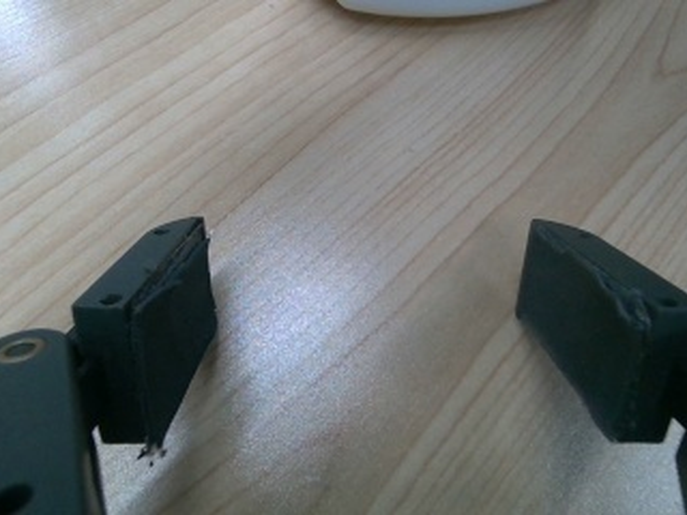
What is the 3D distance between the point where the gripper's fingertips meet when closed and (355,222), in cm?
1.3

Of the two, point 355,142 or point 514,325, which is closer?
point 514,325

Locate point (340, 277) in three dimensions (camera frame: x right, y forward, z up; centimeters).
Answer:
(-0.1, 10.9, -0.5)

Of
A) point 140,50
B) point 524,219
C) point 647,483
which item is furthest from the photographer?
point 140,50

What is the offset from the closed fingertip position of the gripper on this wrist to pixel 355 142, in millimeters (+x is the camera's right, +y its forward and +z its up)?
(-5, 15, 33)

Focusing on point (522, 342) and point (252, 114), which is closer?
point (522, 342)

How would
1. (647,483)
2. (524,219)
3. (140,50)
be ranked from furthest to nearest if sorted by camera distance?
(140,50)
(524,219)
(647,483)

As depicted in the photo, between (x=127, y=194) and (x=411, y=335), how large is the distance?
0.079 meters

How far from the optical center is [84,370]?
0.064 m

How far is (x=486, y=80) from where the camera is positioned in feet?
0.454

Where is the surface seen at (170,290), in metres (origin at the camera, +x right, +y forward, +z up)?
(-0.028, 0.075, -0.005)

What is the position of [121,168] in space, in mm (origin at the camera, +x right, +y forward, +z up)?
(-58, 121, 23)

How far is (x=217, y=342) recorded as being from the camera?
10.2 centimetres

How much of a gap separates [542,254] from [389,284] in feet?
0.113

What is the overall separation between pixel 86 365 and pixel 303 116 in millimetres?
89

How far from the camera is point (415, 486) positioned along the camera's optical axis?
0.297 feet

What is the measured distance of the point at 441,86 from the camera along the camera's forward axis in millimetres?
137

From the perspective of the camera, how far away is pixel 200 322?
0.087 meters

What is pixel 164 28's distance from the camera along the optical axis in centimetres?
14.4

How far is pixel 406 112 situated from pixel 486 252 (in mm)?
47

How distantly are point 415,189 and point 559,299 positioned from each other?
0.049 m

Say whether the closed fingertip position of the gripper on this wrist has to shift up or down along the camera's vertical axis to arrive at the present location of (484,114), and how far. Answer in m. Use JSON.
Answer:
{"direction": "up", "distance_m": 0.042}

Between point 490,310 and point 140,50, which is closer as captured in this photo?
point 490,310

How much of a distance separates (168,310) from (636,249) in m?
0.108

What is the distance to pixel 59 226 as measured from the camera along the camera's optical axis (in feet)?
0.370

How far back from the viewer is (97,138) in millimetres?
125

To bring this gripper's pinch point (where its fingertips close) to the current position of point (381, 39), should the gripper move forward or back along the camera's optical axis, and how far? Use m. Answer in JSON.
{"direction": "forward", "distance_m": 0.033}
